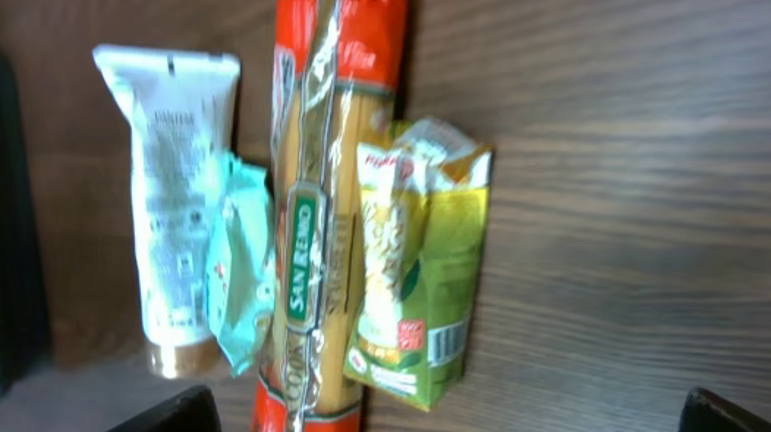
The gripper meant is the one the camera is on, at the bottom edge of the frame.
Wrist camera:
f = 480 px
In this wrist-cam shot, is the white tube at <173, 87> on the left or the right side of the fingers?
Left.

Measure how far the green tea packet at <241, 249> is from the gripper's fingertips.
Approx. 21.5 cm.

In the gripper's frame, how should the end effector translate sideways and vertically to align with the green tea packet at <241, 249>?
11.9 cm left, 4.7 cm down.

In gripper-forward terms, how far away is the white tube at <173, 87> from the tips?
Approx. 22.3 cm.

